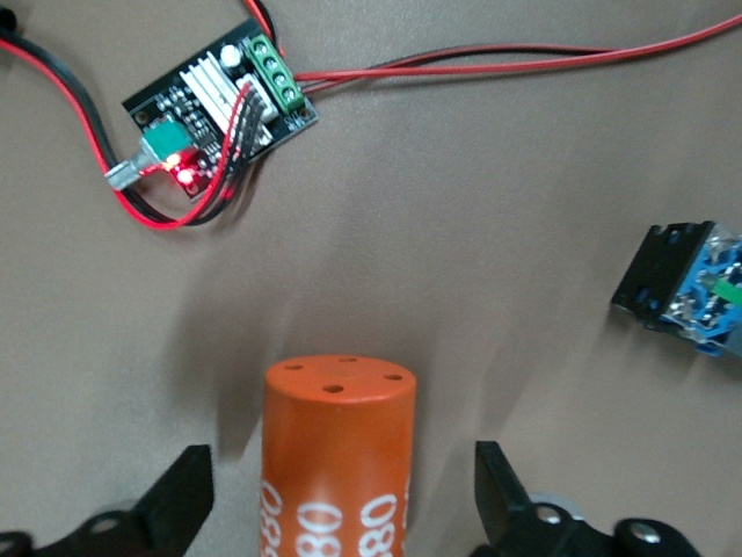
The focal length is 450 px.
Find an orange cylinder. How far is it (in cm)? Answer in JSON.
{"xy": [339, 412], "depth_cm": 11.7}
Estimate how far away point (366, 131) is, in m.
0.15
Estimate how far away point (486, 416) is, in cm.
16.5
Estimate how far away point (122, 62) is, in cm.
14.3
